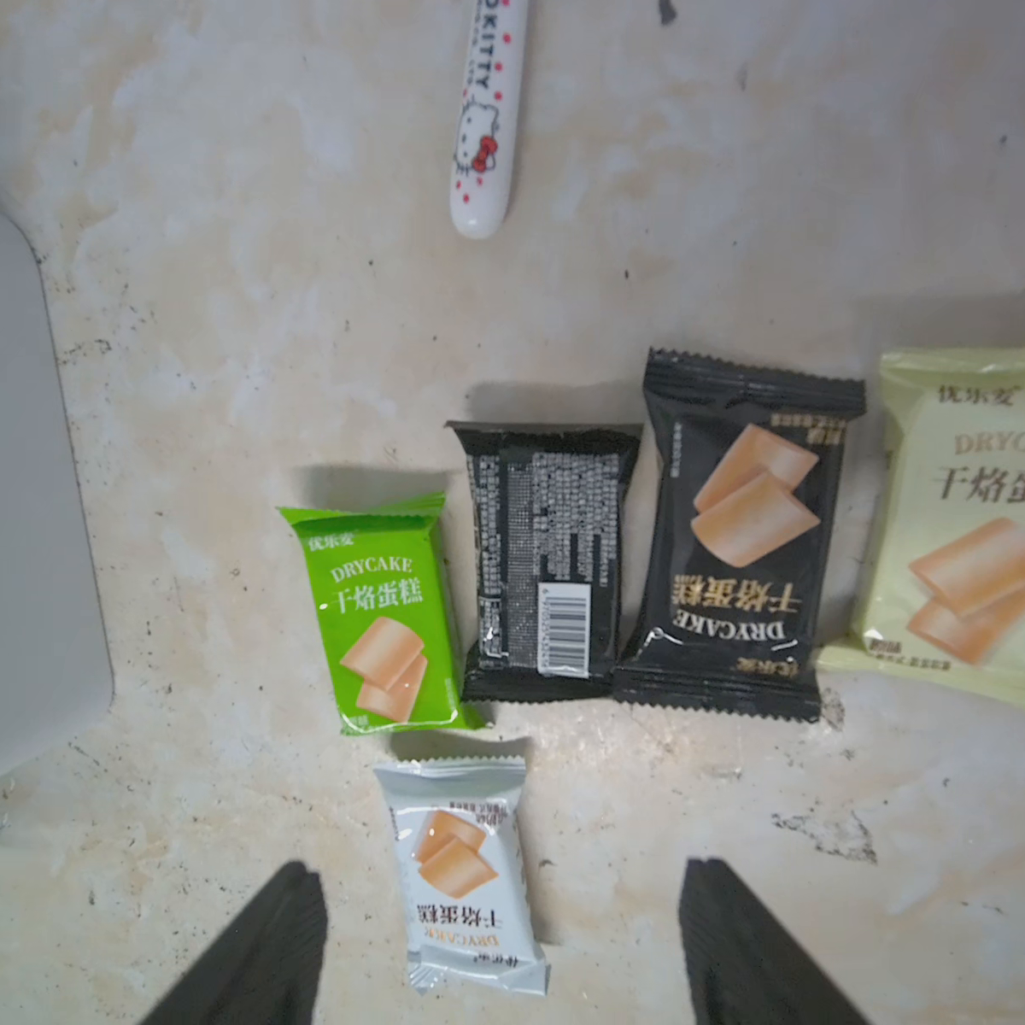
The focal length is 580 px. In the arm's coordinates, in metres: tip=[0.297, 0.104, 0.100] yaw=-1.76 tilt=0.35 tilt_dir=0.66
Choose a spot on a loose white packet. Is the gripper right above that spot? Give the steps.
Loose white packet: at (465, 873)
Going straight down, the gripper lands at: (579, 663)
Offset right in the picture: about -0.036 m
Offset up in the picture: about -0.077 m
Picture right, in the arm's axes = (cos(yaw), sin(yaw)) = (cos(-1.76), sin(-1.76)) = (-0.188, -0.982)
Picture up, in the arm's axes = (-sin(yaw), cos(yaw)) = (0.982, -0.188)
Move = offset right * picture right + offset up * picture up = -0.036 * (-0.188, -0.982) + (-0.077) * (0.982, -0.188) = (-0.069, 0.050) m
Target = tip + move = (0.297, 0.104) + (-0.069, 0.050) = (0.228, 0.154) m
Length of the move = sqrt((-0.069)^2 + 0.050^2) = 0.085 m
Lined up (within 0.02 m)? 0.085 >= 0.02, so no
